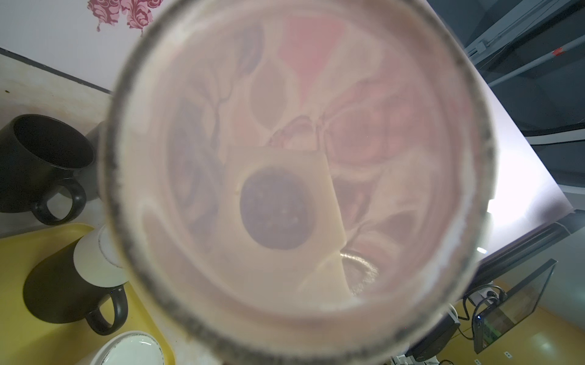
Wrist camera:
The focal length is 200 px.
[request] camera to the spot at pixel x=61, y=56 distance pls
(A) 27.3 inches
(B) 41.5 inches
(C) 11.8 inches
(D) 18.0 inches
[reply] (D) 18.0 inches
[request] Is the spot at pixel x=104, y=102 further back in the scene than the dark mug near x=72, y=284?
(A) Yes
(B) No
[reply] (A) Yes
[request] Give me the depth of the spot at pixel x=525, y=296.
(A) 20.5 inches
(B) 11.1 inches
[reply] (A) 20.5 inches
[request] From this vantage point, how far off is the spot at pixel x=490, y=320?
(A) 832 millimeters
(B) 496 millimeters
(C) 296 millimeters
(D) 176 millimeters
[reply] (B) 496 millimeters
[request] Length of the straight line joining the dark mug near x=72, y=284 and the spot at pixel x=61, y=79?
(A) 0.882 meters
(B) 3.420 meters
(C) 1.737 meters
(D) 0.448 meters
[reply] (D) 0.448 meters
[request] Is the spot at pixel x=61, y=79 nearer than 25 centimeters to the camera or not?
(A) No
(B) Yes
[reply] (A) No
